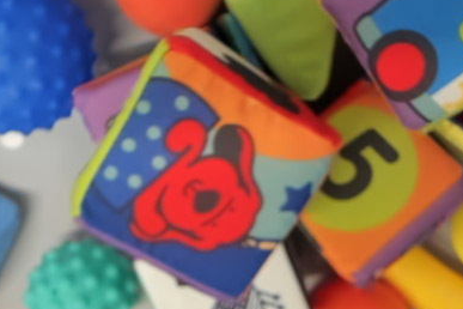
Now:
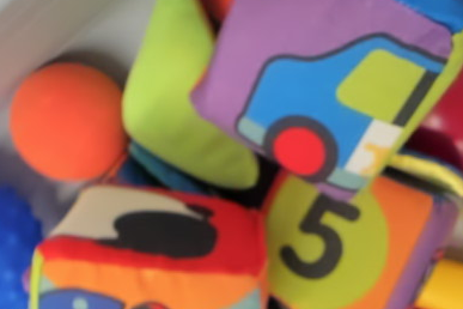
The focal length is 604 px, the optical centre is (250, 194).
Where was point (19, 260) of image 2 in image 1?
[73, 76]
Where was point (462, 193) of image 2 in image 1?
out of view
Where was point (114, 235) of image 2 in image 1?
[226, 62]
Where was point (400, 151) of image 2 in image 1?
[452, 120]
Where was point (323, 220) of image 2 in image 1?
[363, 153]
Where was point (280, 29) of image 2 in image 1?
out of view
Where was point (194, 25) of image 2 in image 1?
out of view
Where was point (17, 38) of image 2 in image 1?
out of view
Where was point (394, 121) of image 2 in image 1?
out of view
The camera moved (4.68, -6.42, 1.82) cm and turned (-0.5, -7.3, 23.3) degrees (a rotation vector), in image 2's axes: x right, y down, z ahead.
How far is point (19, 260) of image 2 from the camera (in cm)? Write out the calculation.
Same point in image 1: (73, 76)
Lens distortion: small
With the camera's turn undone = (73, 76) rotated by (0.5, 7.3, -23.3) degrees = (120, 137)
Shift in y = 137 - 260 = -123 px
Pixels from centre = 137 - 194 = -57 px
Depth = (focal length * move down - pixels from centre * move ahead) / shift = (604 * (-6.42) - (-57) * 1.82) / (-123) = (-3877.68 - (-103.74)) / (-123) = -3773.94 / (-123) = 30.7 cm
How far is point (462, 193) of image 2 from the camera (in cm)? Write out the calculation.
Same point in image 1: out of view, so can't triangulate
Estimated depth ≈ 28.8 cm
